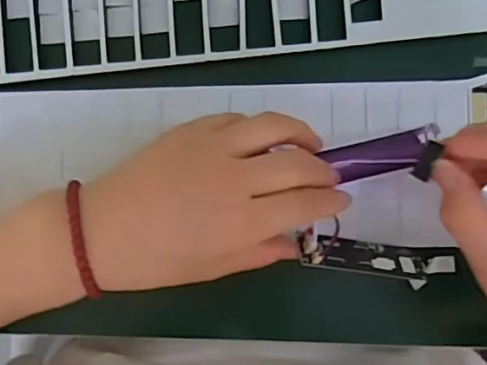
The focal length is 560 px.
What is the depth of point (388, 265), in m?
0.34
